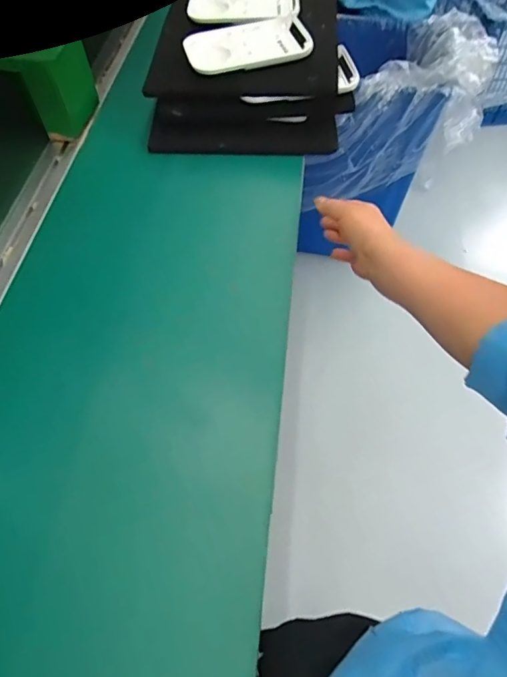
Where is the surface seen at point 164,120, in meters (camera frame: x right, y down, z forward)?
(-0.116, -0.283, 0.598)

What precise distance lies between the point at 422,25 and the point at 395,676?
1282 mm

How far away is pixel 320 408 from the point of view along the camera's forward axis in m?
1.036

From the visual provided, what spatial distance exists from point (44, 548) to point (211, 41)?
0.628m

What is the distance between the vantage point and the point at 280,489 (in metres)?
1.018

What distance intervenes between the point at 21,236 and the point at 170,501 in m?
0.348

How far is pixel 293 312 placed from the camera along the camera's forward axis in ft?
3.483

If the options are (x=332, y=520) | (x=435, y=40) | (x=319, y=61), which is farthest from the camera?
(x=435, y=40)

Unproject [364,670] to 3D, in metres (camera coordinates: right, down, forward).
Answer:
(0.087, 0.261, 0.361)

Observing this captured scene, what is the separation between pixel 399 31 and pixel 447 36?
4.65 inches

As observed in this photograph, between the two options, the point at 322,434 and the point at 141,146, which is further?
the point at 322,434

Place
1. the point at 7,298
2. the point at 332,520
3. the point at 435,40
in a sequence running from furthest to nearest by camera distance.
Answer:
the point at 435,40, the point at 332,520, the point at 7,298

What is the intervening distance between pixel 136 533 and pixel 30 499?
10.9cm

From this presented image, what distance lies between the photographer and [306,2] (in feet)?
2.152

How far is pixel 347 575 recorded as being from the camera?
0.919 m

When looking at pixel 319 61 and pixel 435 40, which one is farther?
pixel 435 40

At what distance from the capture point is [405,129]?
1.002m

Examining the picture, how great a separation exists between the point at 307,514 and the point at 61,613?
669 mm

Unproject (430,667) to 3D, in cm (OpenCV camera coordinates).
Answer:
(13.5, 25.1, 35.1)

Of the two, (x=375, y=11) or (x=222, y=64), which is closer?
(x=222, y=64)

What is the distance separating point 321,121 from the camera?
59.8 cm

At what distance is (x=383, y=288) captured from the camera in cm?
45.7

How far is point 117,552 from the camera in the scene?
0.447m
